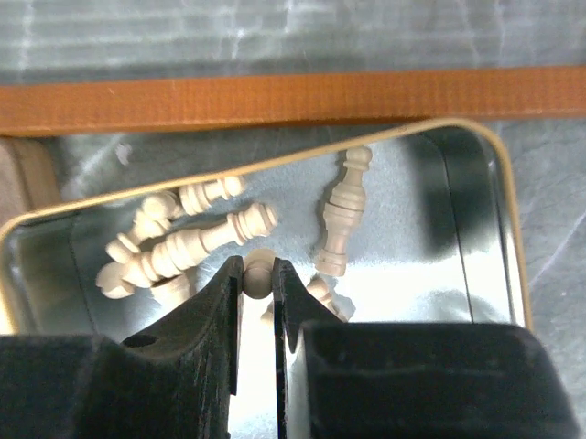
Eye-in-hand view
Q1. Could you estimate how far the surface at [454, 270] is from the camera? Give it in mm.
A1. 193 mm

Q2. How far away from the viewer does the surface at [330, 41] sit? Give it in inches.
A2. 7.1 in

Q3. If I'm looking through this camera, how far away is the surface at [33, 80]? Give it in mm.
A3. 179 mm

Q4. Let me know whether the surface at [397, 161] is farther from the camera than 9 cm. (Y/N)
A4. Y

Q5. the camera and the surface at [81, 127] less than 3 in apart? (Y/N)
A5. N

